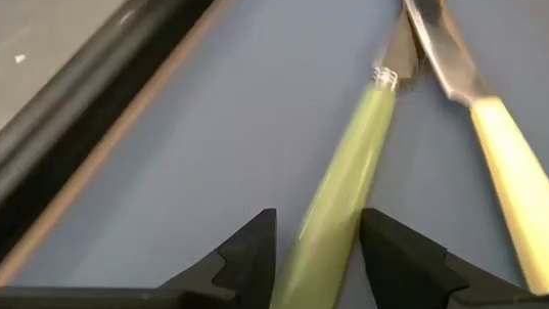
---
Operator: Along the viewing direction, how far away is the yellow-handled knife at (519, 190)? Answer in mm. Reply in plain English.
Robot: In camera coordinates, the yellow-handled knife at (519, 190) has a depth of 99 mm.
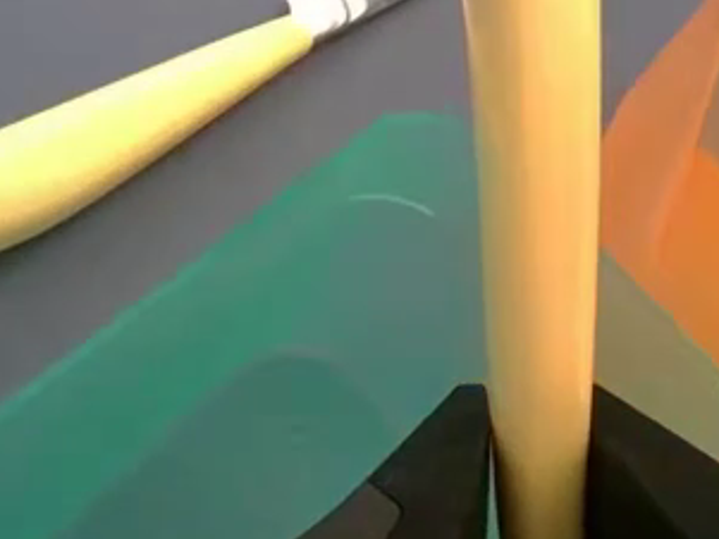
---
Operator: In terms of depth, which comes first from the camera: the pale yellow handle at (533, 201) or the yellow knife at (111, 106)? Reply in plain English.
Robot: Comparing how far the pale yellow handle at (533, 201) and the yellow knife at (111, 106) are from the camera, the nearer is the pale yellow handle.
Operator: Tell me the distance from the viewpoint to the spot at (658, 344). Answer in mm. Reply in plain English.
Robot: The estimated depth of the spot at (658, 344) from the camera is 222 mm.
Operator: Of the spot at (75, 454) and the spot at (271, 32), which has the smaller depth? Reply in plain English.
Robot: Between the spot at (271, 32) and the spot at (75, 454), the nearer to the camera turns out to be the spot at (75, 454).
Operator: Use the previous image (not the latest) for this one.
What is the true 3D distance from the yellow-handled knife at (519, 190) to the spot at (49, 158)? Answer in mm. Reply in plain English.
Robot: Taking depth into account, the yellow-handled knife at (519, 190) and the spot at (49, 158) are 168 mm apart.
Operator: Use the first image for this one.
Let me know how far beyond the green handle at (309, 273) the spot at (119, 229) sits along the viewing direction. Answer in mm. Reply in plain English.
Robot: The spot at (119, 229) is farther from the camera than the green handle at (309, 273) by 27 mm.
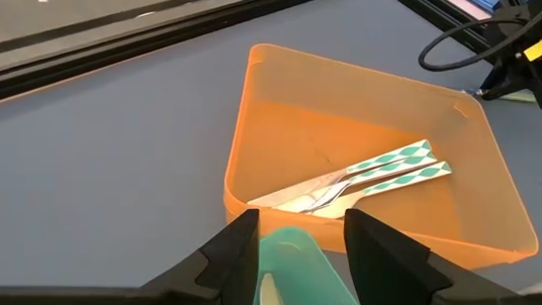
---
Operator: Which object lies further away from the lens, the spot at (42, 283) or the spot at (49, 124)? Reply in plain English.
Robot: Of the spot at (42, 283) and the spot at (49, 124), the one sitting further away is the spot at (49, 124).
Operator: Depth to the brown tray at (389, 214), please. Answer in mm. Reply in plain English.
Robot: Relative to the camera, the brown tray at (389, 214) sits at a depth of 321 mm.
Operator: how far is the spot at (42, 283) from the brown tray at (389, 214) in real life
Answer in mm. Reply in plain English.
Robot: The straight-line distance between the brown tray at (389, 214) and the spot at (42, 283) is 296 mm.
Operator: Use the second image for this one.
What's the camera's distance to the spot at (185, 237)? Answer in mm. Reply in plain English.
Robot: From the lens, the spot at (185, 237) is about 177 mm away.
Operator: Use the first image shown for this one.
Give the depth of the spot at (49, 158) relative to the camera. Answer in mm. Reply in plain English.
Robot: The distance from the camera to the spot at (49, 158) comes out to 132 mm.
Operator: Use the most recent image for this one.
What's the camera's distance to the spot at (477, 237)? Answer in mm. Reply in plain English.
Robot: Along the camera's viewing axis, the spot at (477, 237) is 307 mm out.
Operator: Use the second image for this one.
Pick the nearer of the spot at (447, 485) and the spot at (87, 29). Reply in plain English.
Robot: Comparing the spot at (447, 485) with the spot at (87, 29), the nearer to the camera is the spot at (447, 485).
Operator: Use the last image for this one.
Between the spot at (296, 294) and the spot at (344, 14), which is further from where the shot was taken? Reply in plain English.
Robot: Between the spot at (344, 14) and the spot at (296, 294), the greater distance from the camera belongs to the spot at (344, 14).
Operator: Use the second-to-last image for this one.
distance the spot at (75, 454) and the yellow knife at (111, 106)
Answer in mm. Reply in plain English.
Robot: The estimated distance from the yellow knife at (111, 106) to the spot at (75, 454) is 72 mm.
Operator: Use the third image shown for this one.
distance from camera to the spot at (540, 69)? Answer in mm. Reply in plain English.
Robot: The spot at (540, 69) is at a depth of 393 mm.
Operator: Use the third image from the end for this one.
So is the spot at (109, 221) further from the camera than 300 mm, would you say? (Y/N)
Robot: N
